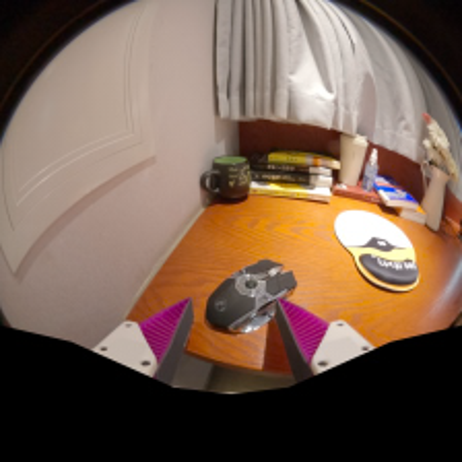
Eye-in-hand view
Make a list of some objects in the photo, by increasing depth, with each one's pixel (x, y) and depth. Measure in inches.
black computer mouse: [246, 300]; 7.4 in
white cup: [351, 147]; 15.0 in
dark green mug: [229, 178]; 15.0 in
clear spray bottle: [370, 174]; 15.3 in
book: [343, 190]; 17.0 in
book: [267, 188]; 17.4 in
book: [277, 157]; 18.1 in
book: [258, 176]; 18.3 in
book: [258, 166]; 18.4 in

